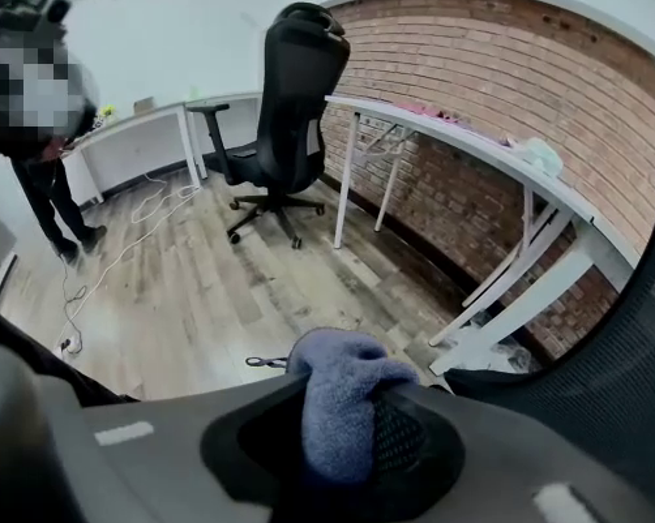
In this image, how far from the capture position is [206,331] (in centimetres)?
72.8

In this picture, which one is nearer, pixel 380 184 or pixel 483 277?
pixel 483 277

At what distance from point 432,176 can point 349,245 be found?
599 mm

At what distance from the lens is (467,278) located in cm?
94.2

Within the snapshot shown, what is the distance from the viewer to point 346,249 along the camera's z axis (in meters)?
1.132

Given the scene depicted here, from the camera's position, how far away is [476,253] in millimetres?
865

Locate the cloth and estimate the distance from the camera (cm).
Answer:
[337,402], 7.1 cm

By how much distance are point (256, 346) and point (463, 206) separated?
1140 mm

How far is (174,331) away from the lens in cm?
70.7

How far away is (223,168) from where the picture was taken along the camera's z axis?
0.794m

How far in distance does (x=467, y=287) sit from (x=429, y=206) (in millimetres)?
504

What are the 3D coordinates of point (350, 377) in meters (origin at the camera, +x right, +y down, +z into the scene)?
(0.009, 0.050, 0.076)

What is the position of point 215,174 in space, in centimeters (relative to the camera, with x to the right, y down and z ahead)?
(-111.9, -89.0, 179.7)

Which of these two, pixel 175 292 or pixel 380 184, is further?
pixel 380 184

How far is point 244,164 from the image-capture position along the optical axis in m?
0.815

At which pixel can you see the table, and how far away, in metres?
(467, 136), 0.321 metres

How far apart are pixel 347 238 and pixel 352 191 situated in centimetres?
49.5

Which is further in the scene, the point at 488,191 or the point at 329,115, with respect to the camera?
the point at 329,115

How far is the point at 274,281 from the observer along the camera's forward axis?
937mm
